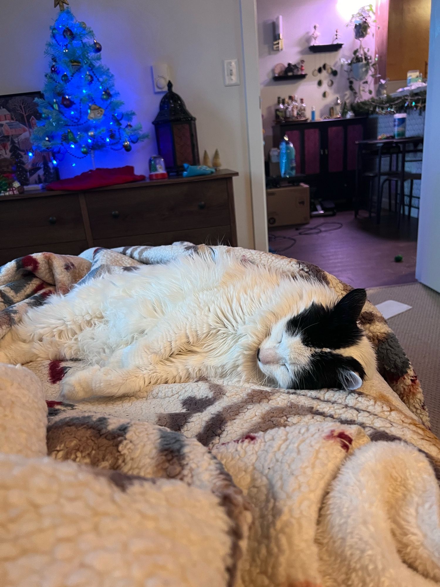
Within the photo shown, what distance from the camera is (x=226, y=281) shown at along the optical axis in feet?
3.92

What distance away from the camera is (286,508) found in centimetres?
45

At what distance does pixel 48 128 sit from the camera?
244cm

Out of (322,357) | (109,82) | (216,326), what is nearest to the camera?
(322,357)

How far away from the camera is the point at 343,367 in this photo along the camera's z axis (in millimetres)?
889

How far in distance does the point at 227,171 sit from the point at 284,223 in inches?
99.2

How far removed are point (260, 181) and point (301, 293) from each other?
2064mm

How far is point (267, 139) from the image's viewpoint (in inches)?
234

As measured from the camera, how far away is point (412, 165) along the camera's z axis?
4840mm

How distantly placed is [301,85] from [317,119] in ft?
1.79

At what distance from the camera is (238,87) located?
110 inches

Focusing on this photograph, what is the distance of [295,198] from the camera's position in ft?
16.1

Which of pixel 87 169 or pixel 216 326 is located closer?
pixel 216 326

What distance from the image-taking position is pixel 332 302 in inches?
42.8

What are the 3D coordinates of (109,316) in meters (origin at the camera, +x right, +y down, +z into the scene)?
(-0.36, 0.08, 1.21)

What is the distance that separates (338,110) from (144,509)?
6551mm

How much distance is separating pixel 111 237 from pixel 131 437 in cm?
217

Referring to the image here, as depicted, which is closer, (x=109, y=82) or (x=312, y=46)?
(x=109, y=82)

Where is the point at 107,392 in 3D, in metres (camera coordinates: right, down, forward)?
(-0.27, 0.24, 0.92)

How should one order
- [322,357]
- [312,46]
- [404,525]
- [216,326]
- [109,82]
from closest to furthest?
[404,525] < [322,357] < [216,326] < [109,82] < [312,46]

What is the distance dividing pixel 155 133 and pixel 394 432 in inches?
107

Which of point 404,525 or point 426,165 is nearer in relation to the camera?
point 404,525

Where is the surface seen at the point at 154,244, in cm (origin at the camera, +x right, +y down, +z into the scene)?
(-45, -33, 258)
